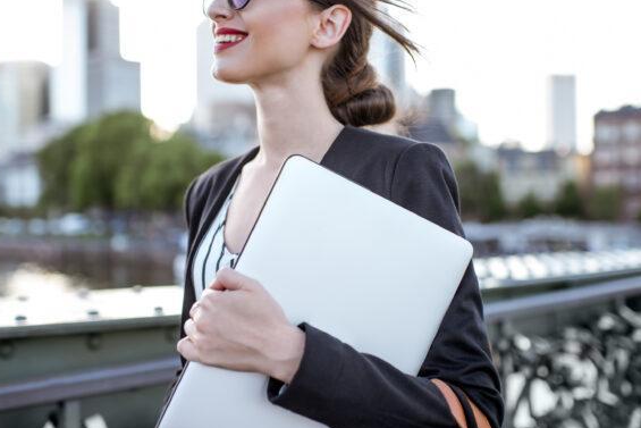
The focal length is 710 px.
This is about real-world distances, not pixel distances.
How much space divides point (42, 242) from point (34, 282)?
16072mm

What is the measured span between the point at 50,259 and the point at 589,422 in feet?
181

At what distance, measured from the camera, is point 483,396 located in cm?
123

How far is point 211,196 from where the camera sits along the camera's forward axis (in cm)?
177

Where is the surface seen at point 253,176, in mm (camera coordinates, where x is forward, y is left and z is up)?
(1647, 156, 88)

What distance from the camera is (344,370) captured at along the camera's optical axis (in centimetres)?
108

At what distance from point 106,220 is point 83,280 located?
30226mm

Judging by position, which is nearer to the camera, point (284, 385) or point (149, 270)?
point (284, 385)

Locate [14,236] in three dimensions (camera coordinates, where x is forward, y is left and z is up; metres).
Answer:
(60.09, 26.17, -1.93)

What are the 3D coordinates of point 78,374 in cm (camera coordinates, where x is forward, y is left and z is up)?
(196, 67, -44)

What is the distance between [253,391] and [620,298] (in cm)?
401

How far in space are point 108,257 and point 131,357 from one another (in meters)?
50.4

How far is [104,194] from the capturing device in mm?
58313

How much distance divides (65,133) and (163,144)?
16795mm

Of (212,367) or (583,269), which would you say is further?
(583,269)

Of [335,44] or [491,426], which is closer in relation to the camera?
[491,426]

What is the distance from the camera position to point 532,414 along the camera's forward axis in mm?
3437

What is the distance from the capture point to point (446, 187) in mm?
1313

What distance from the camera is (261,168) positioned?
5.35 feet

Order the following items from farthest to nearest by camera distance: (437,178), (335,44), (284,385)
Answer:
(335,44) > (437,178) > (284,385)

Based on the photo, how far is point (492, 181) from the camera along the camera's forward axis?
7528cm

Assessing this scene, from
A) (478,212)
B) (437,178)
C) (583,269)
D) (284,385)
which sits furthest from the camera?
(478,212)

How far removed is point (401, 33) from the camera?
62.5 inches
